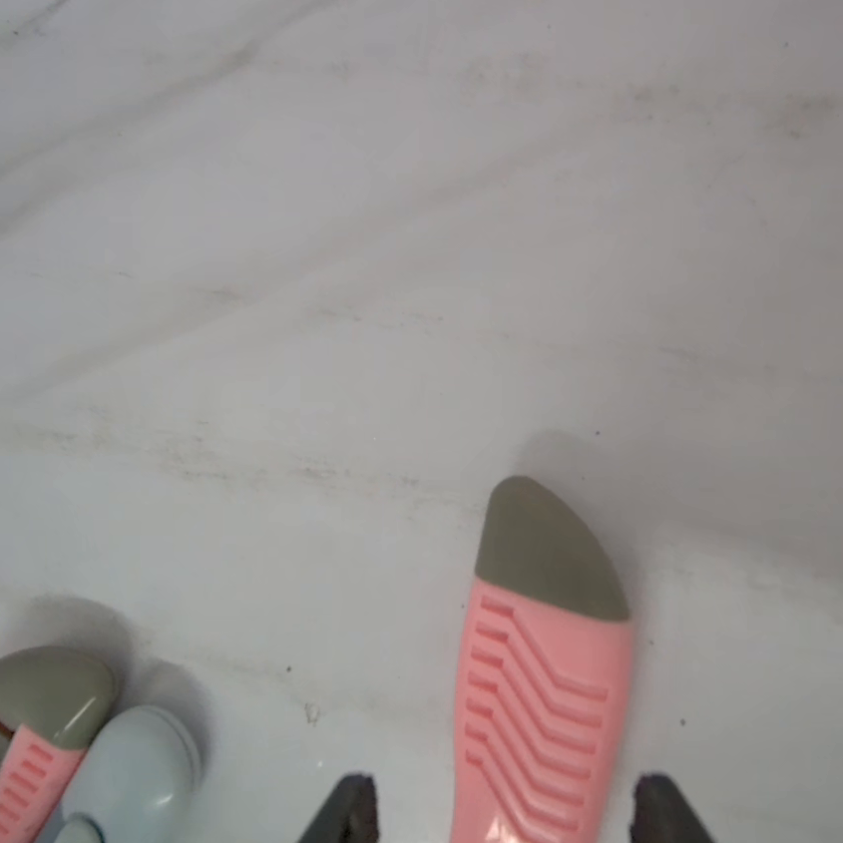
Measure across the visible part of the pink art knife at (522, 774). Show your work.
Real span ≈ 3.2 cm
Edges: (454, 767), (609, 785)
Span in pixels = √((609 − 454)² + (785 − 767)²) = 156 px
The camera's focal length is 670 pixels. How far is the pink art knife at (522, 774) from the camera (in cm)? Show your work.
Distance = focal length × real span / span in pixels = 670 × 3.2 / 156 = 13.7 cm
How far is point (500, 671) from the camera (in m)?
0.137
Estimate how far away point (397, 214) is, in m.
0.154
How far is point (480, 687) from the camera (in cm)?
13.9
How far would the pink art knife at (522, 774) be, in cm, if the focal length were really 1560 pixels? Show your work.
Distance = focal length × real span / span in pixels = 1560 × 3.2 / 156 = 32.0 cm
